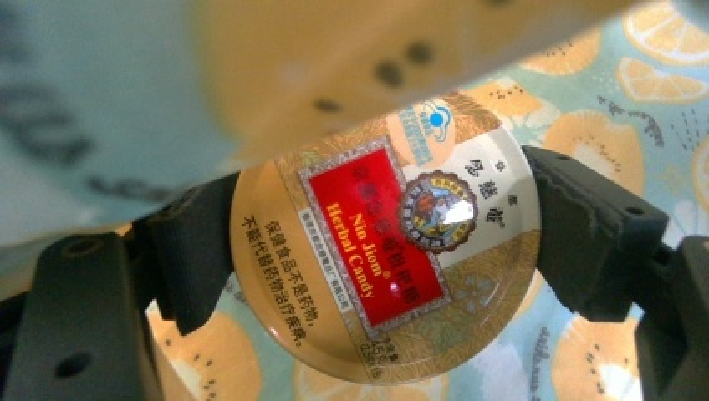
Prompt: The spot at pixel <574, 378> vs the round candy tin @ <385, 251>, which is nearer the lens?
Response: The round candy tin @ <385, 251>.

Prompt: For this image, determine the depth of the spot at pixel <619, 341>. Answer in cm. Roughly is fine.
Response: 12 cm.

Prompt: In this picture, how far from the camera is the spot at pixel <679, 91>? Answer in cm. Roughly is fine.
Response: 15 cm.

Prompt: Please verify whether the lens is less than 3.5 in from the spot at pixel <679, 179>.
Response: Nope.

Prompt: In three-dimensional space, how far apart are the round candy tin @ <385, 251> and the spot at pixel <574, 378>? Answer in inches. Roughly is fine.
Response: 4 in.

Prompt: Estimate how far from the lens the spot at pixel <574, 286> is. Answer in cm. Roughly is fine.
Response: 7 cm.

